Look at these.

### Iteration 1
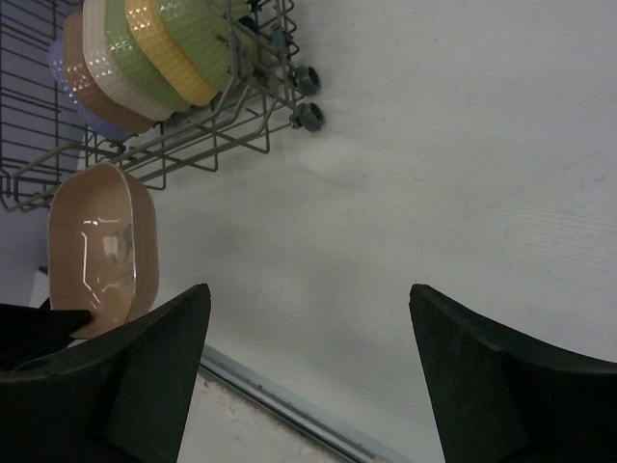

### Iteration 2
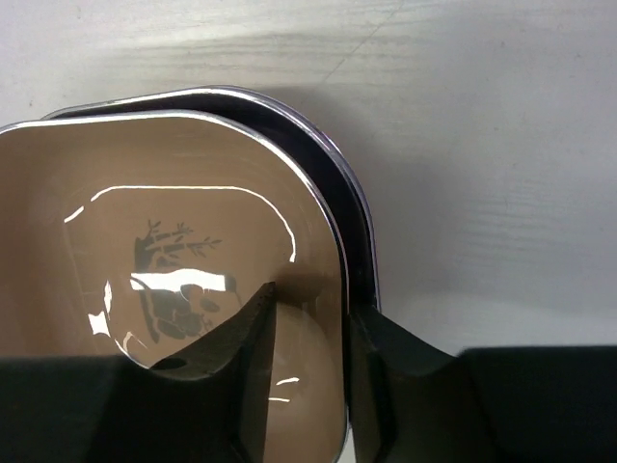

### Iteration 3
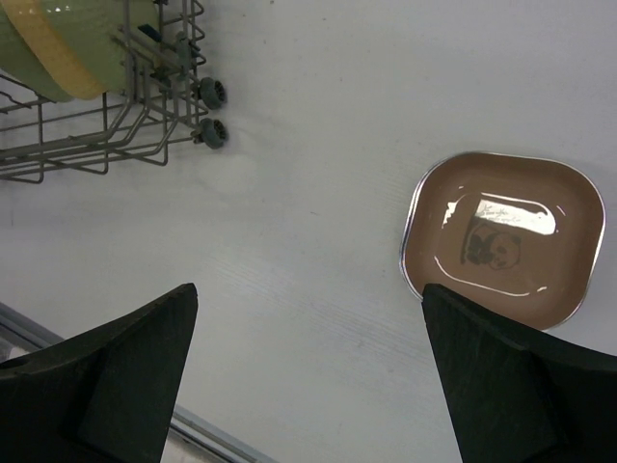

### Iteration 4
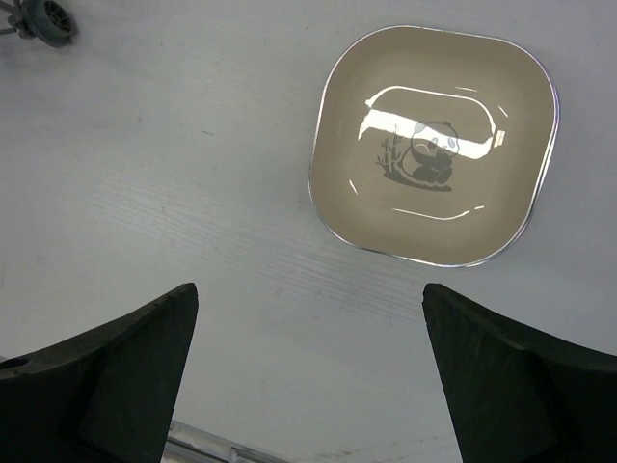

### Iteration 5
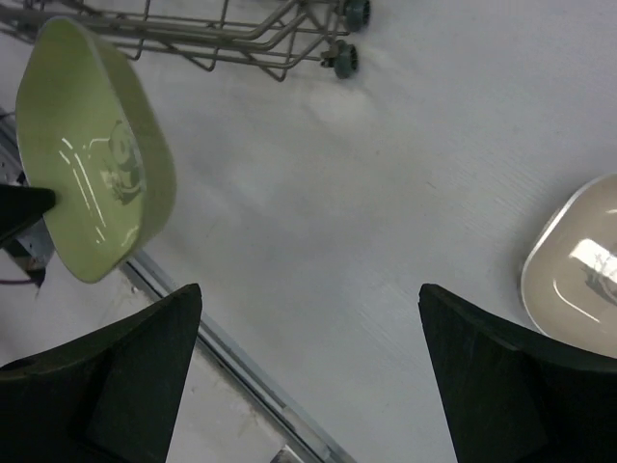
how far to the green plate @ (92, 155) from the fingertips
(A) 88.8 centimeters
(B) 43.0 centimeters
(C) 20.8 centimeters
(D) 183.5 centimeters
C
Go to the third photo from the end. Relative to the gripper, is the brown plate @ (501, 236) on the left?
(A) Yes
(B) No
B
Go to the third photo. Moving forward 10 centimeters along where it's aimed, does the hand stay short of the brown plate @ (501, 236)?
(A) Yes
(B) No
A
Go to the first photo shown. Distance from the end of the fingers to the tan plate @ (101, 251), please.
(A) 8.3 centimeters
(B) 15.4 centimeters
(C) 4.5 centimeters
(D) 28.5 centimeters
D
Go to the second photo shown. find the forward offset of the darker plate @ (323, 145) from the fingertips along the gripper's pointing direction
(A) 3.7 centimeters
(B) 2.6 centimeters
A
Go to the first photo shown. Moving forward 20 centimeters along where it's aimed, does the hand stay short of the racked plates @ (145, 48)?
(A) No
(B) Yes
B
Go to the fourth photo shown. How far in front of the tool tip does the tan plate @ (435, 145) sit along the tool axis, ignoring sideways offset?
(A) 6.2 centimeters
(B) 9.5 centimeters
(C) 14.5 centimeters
C
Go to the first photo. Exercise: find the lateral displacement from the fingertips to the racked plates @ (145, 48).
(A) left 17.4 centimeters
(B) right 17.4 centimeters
A
